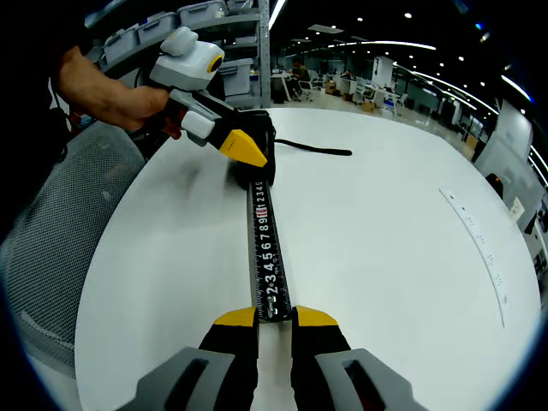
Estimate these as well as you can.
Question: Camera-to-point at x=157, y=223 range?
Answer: 187 mm

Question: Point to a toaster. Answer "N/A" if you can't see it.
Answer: N/A

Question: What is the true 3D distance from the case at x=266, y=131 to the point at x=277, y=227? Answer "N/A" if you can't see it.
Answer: 108 mm

